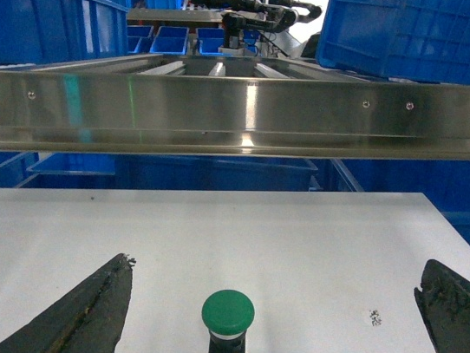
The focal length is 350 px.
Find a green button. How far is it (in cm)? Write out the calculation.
Pixel: (228, 310)
Endpoints: (202, 312), (254, 312)
Span in pixels = 254 - 202 = 52 px
Actual span ≈ 3.5 cm
Depth = focal length · actual span / span in pixels = 350 · 3.5 / 52 = 23.6 cm
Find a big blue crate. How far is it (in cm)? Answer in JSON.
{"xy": [422, 27], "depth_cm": 46.4}
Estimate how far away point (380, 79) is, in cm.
50.9
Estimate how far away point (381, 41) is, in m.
0.480
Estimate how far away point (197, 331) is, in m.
0.309
